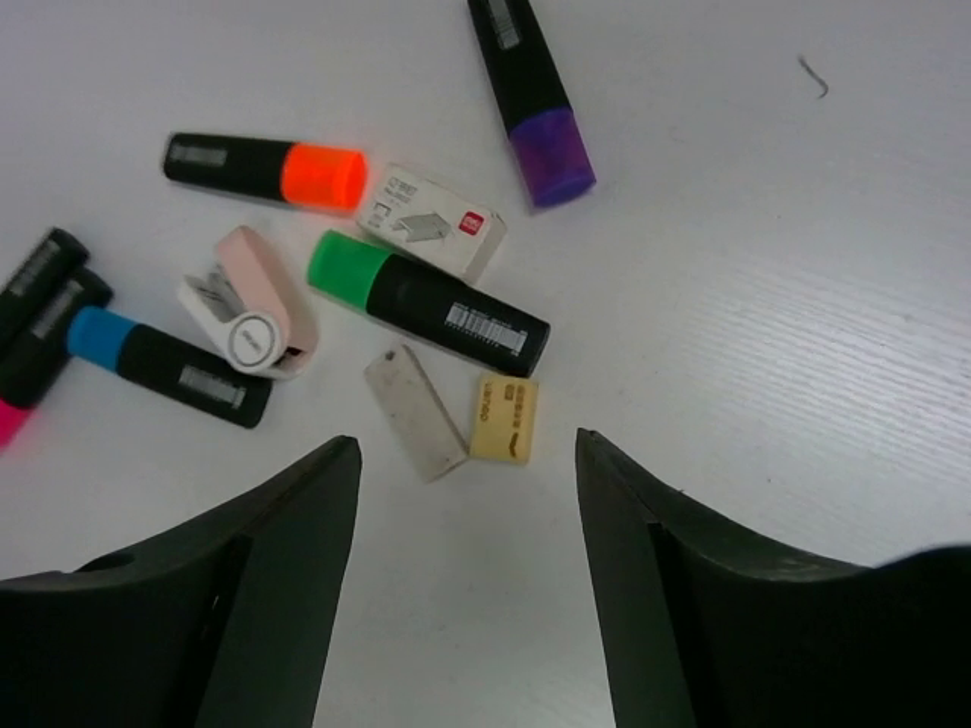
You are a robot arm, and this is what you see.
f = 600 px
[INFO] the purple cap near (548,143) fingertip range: 137 mm
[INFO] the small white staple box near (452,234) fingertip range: 114 mm
